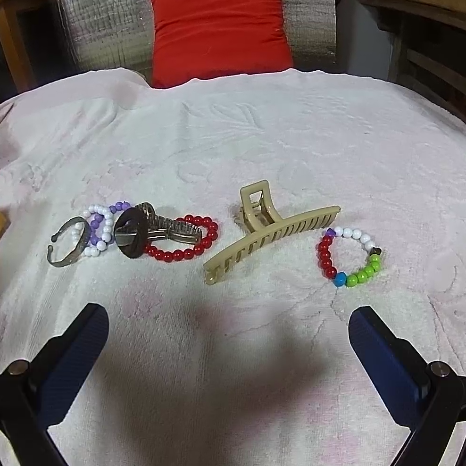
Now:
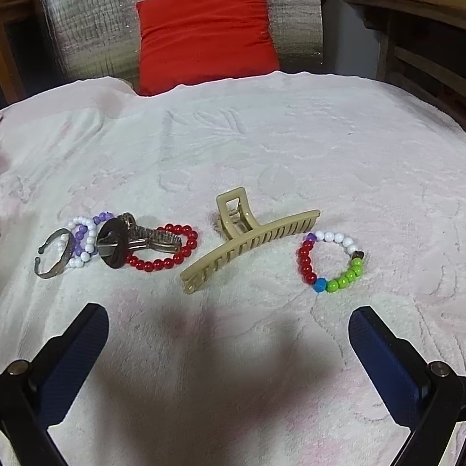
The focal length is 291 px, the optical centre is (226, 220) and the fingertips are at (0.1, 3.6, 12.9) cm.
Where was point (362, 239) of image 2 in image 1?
[379, 236]
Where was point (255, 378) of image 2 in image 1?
[276, 370]
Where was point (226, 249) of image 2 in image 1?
[249, 241]
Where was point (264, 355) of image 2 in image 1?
[286, 347]
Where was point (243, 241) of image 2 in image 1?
[266, 234]
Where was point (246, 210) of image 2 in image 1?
[268, 204]
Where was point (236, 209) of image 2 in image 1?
[258, 202]
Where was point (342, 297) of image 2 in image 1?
[361, 292]
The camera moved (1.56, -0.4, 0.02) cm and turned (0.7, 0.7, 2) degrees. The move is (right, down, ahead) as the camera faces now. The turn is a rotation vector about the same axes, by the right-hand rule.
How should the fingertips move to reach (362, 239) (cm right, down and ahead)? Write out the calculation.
Match in image 1: (379, 236)
Lens distortion: too large to triangulate
Depth ≈ 24.2 cm
Right of the camera ≈ 12.4 cm
Down from the camera ≈ 1.7 cm
From the fingertips = (right, down, depth) - fingertips = (12.4, 1.7, 24.2) - (0.1, 3.6, 12.9) = (12.3, -1.9, 11.3) cm
Between the fingers? no
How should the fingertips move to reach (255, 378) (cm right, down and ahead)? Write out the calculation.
Match in image 1: (276, 370)
Lens distortion: too large to triangulate
Depth ≈ 17.0 cm
Right of the camera ≈ 2.0 cm
Down from the camera ≈ 10.3 cm
From the fingertips = (right, down, depth) - fingertips = (2.0, 10.3, 17.0) - (0.1, 3.6, 12.9) = (1.9, 6.7, 4.1) cm
Between the fingers? no
